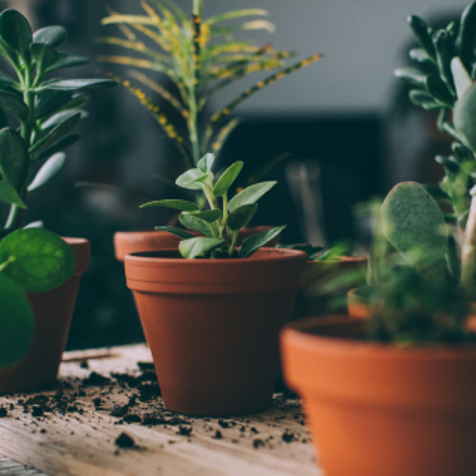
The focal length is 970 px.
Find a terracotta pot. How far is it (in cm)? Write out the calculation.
Location: (214, 325)
Edge pixels: (211, 259), (220, 415)
Span in pixels = √((220 − 211)² + (415 − 259)²) = 156 px
Physical span ≈ 9.5 cm
Depth = focal length × physical span ÷ span in pixels = 970 × 9.5 ÷ 156 = 59.1 cm
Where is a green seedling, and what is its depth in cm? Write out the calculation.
Location: (216, 216)
Edge pixels: (176, 183), (267, 243)
Span in pixels = √((267 − 176)² + (243 − 183)²) = 109 px
Physical span ≈ 6.6 cm
Depth = focal length × physical span ÷ span in pixels = 970 × 6.6 ÷ 109 = 58.7 cm
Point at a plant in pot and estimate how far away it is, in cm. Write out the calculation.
Location: (18, 164)
Edge pixels: (9, 9), (33, 387)
Span in pixels = √((33 − 9)² + (387 − 9)²) = 379 px
Physical span ≈ 25.7 cm
Depth = focal length × physical span ÷ span in pixels = 970 × 25.7 ÷ 379 = 65.8 cm
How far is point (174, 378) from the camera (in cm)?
60.1
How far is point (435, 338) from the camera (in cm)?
44.3
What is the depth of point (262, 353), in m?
0.597
